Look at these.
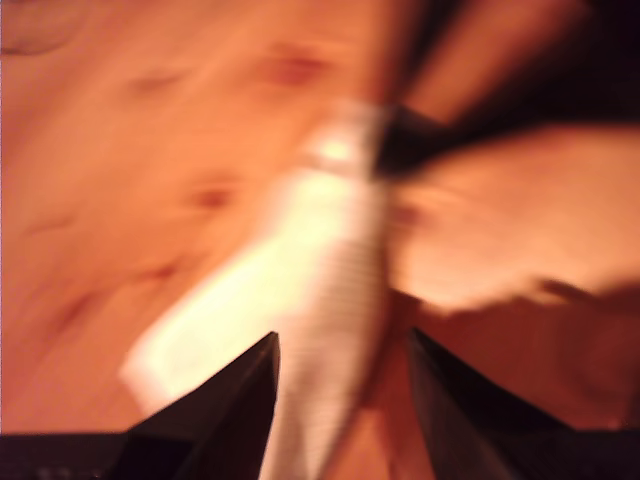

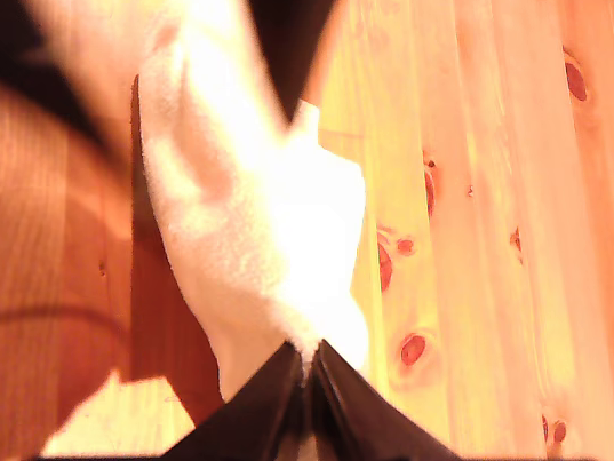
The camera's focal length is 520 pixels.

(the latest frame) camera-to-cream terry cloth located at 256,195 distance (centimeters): 14.9
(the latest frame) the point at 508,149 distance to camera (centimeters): 43.1
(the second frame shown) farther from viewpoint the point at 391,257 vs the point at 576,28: point at 576,28
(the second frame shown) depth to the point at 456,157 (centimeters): 39.9
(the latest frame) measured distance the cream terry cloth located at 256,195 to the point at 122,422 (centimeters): 15.7
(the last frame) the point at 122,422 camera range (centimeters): 24.4
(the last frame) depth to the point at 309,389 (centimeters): 12.0
